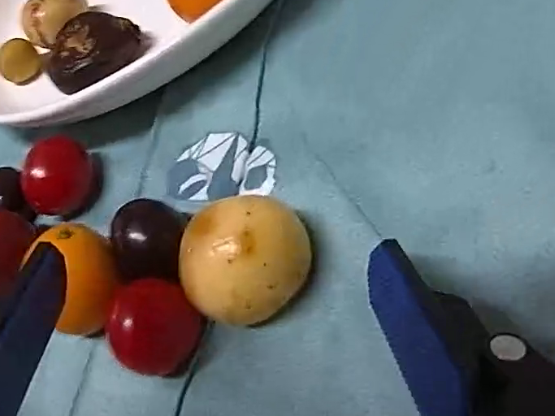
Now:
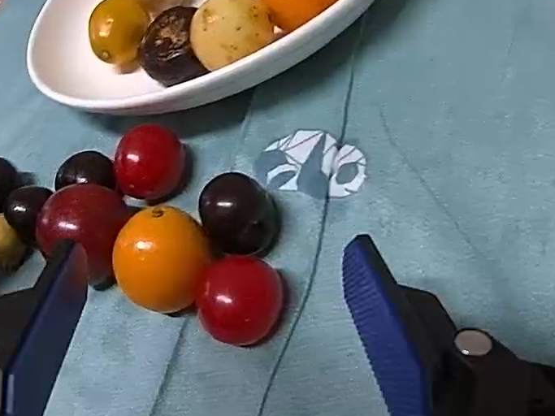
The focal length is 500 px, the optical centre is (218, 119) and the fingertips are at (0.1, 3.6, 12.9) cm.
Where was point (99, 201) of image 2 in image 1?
[0, 224]
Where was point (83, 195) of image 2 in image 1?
out of view
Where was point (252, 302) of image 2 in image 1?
[158, 325]
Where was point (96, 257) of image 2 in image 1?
[2, 282]
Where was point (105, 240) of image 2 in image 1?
[7, 264]
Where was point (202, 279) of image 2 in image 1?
[110, 301]
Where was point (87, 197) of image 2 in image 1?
out of view
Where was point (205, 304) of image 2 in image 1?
[113, 328]
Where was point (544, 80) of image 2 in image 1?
[477, 48]
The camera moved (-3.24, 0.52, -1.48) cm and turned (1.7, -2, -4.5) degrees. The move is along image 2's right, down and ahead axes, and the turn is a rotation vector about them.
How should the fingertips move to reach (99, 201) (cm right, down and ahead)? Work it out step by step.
In image 1: (0, 224)
Lens distortion: too large to triangulate
Depth by eye ≈ 19.3 cm
Right of the camera ≈ -4.7 cm
Down from the camera ≈ 3.3 cm
Offset = (right, down, depth) - fingertips = (-4.7, 3.3, 19.3) - (0.1, 3.6, 12.9) = (-4.8, -0.3, 6.4) cm
Between the fingers? no
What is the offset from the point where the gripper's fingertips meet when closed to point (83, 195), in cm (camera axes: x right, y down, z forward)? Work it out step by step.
In image 1: out of view, so can't triangulate
Depth by eye ≈ 19.3 cm
Right of the camera ≈ -5.4 cm
Down from the camera ≈ 3.1 cm
Offset = (right, down, depth) - fingertips = (-5.4, 3.1, 19.3) - (0.1, 3.6, 12.9) = (-5.5, -0.5, 6.4) cm
Between the fingers? no
